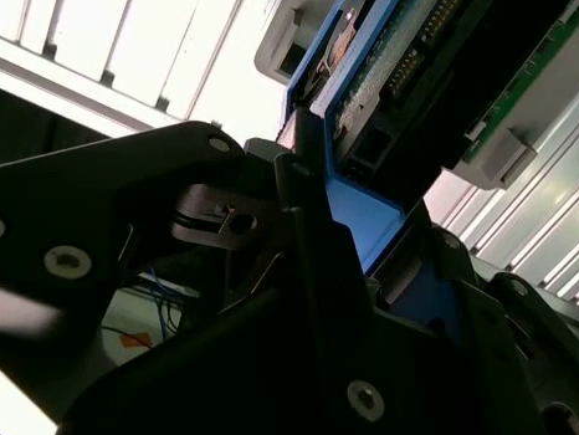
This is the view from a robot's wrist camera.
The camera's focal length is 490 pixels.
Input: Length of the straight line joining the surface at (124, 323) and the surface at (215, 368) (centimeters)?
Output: Just about 145 cm.
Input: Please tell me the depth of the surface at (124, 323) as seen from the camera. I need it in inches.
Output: The camera is 56 in from the surface at (124, 323).
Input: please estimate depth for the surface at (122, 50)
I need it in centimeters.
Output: Its depth is about 33 cm.
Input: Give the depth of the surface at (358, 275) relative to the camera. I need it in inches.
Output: Depth: 3 in.
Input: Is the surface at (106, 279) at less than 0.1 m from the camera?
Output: yes
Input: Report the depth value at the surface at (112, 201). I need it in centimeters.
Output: Its depth is about 8 cm.
